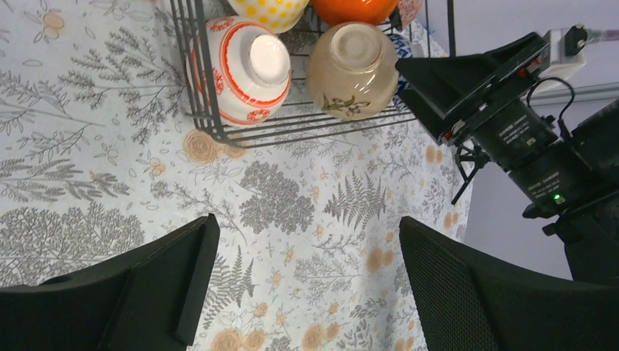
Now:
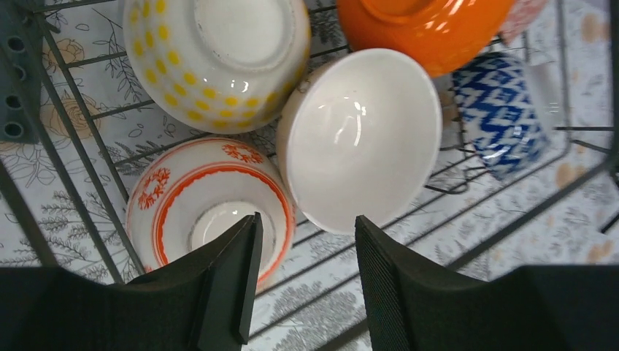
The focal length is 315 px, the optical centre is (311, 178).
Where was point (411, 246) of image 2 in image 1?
[337, 164]
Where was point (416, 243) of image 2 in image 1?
[341, 163]
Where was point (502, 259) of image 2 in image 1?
[393, 199]
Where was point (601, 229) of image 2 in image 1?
[452, 202]
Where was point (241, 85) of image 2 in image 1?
out of view
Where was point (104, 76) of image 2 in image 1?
out of view
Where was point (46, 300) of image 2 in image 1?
on the gripper
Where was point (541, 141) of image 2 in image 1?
hidden
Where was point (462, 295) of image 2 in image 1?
on the gripper
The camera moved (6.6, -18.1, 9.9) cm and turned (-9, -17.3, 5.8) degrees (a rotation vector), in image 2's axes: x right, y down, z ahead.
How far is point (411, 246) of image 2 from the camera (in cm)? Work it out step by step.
Same point in image 1: (337, 164)
Lens distortion: small
Corrected for the turn = (337, 164) rotated by (9, 17.3, -5.8) degrees = (436, 102)
Disparity in y = 102 − 246 = -144 px
Pixels from centre = 102 − 178 = -76 px
Depth = (focal length × move down − pixels from centre × move ahead) / disparity = (315 × (-18.1) − (-76) × 9.9) / (-144) = (-5701.5 − (-752.4)) / (-144) = -4949.1 / (-144) = 34.4 cm
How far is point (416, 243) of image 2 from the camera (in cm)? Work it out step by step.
Same point in image 1: (341, 163)
Lens distortion: small
Corrected for the turn = (341, 163) rotated by (9, 17.3, -5.8) degrees = (440, 101)
Disparity in y = 101 − 243 = -142 px
Pixels from centre = 101 − 178 = -77 px
Depth = (focal length × move down − pixels from centre × move ahead) / disparity = (315 × (-18.1) − (-77) × 9.9) / (-142) = (-5701.5 − (-762.3)) / (-142) = -4939.2 / (-142) = 34.8 cm
